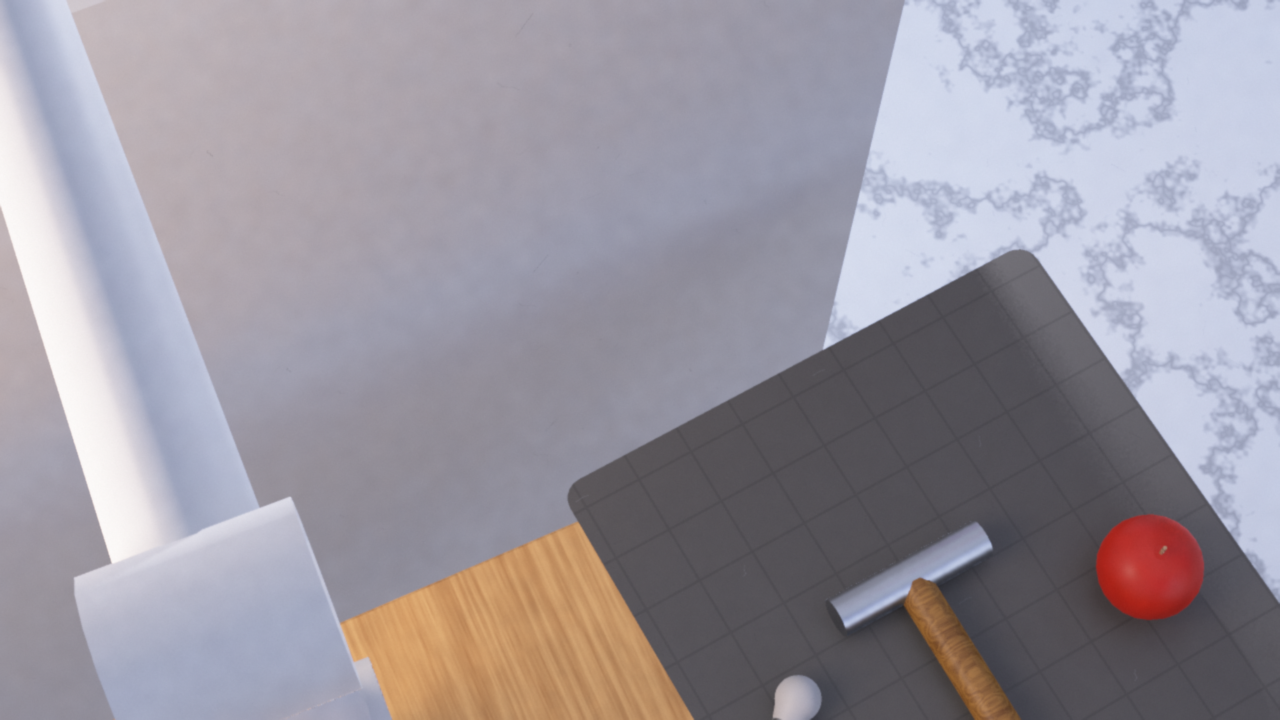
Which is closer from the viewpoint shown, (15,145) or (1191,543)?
(15,145)

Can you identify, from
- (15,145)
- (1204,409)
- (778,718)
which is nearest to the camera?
(15,145)

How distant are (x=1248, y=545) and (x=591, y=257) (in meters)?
0.88

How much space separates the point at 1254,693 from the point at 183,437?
3.067 ft

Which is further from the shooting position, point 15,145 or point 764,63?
point 764,63

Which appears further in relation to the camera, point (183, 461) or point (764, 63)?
point (764, 63)

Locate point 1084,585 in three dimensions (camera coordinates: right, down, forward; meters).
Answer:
(0.288, 0.146, 1.398)

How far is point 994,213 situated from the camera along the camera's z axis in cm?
223.2

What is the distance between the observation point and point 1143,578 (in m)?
1.34

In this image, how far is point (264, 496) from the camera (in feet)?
5.46

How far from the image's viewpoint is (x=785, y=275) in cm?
172.9

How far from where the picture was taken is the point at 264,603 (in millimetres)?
571

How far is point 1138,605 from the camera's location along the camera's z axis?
1350 mm

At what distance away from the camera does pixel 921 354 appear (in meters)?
1.46

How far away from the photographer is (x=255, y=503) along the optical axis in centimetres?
62.3

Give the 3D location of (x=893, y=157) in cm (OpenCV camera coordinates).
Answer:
(26.5, -21.2, 225.5)

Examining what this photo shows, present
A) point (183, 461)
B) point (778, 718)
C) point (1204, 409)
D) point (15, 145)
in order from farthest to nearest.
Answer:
point (1204, 409), point (778, 718), point (15, 145), point (183, 461)

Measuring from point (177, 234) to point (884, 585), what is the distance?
490mm

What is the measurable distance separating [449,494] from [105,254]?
1.18 meters

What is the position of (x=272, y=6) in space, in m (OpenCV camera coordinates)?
(-0.186, -0.179, 1.091)

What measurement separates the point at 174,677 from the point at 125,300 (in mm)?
141

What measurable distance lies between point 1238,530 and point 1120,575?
807 millimetres

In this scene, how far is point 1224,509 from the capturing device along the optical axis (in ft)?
6.93
